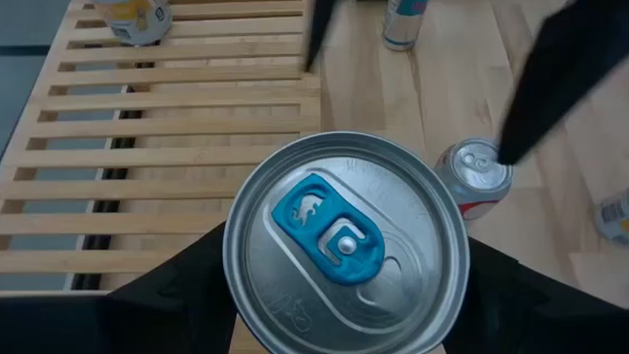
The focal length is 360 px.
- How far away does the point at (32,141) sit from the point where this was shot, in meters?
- About 0.284 m.
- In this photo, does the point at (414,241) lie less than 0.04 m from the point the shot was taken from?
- No
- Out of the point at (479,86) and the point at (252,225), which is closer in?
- I'd say the point at (252,225).
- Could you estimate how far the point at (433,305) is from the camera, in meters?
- 0.073 m.
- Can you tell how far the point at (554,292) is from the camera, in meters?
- The camera is 0.064 m from the point at (554,292).
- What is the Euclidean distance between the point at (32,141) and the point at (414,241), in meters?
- Close to 0.329 m.
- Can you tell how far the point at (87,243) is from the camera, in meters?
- About 0.249 m.
